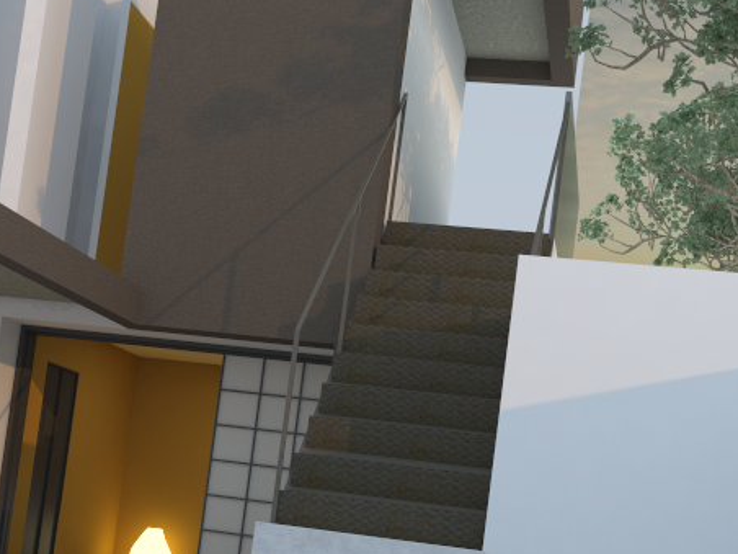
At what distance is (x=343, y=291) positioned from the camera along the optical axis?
9.76 m

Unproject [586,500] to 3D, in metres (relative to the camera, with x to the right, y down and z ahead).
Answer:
(1.08, 1.11, 7.15)

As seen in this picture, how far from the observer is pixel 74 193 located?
1381cm

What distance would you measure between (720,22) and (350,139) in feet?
8.72

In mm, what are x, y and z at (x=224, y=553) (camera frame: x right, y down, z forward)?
(-1050, 2005, 10325)

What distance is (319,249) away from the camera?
32.3 feet

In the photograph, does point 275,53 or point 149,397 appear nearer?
point 275,53

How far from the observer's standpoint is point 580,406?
7244mm

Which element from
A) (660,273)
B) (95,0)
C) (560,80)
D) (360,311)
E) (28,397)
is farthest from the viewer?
(560,80)

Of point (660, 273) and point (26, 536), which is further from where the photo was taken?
point (26, 536)

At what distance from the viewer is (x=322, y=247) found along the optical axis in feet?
32.3

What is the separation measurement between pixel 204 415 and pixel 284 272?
12.6 ft

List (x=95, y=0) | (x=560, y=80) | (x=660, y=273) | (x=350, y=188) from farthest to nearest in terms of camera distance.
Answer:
(x=560, y=80)
(x=95, y=0)
(x=350, y=188)
(x=660, y=273)

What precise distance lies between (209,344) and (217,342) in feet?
0.50

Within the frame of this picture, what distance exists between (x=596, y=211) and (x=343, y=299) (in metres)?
7.91

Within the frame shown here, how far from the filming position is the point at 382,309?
30.2 ft

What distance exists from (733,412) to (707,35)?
10.7 ft

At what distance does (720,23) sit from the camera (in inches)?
366

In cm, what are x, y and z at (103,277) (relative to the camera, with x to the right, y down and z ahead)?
(-171, 0, 928)

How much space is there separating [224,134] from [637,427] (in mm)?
4121

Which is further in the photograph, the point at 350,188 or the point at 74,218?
the point at 74,218

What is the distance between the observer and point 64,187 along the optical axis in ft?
37.6

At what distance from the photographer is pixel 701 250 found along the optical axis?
51.8ft
